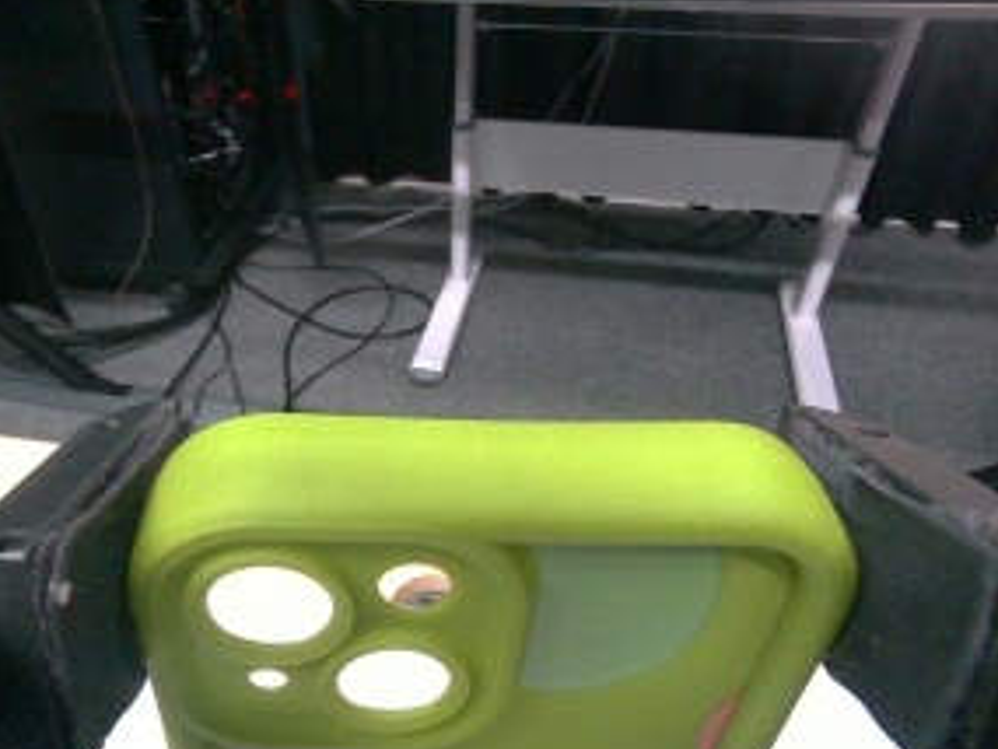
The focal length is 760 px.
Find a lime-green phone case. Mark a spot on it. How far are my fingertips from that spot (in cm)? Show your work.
Where the fingertips would meet: pixel (458, 448), depth: about 11.2 cm
Lime-green phone case: pixel (488, 621), depth: about 7.8 cm
Forward = object depth - fingertip depth = 7.8 - 11.2 = -3.4 cm
Right of the fingertips: about 0.0 cm
Down from the fingertips: about 1.6 cm
Total distance = sqrt(forward^2 + right^2 + down^2) = sqrt((-3.4)^2 + 0.0^2 + 1.6^2) = 3.8 cm
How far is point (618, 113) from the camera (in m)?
1.82
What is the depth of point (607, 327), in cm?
168.9
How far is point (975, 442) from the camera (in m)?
1.40
